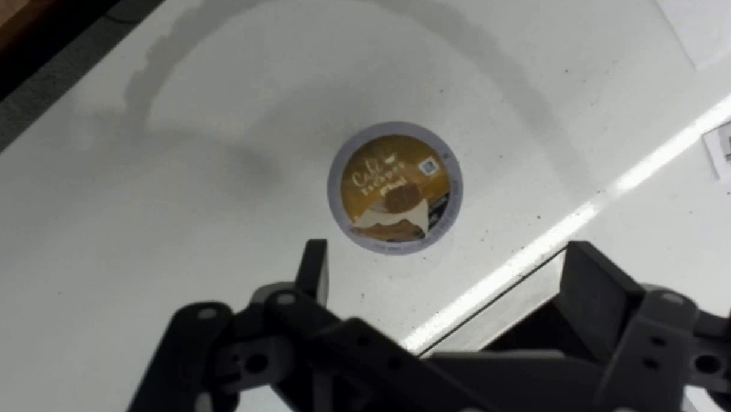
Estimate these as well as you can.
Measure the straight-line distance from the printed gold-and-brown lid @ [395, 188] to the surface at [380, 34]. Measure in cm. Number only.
7.7
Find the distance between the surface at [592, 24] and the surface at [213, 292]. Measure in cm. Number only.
21.7
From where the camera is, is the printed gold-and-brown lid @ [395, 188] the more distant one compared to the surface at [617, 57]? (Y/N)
N
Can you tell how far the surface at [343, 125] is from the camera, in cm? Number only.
20.3
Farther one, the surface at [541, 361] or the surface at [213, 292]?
surface at [213, 292]
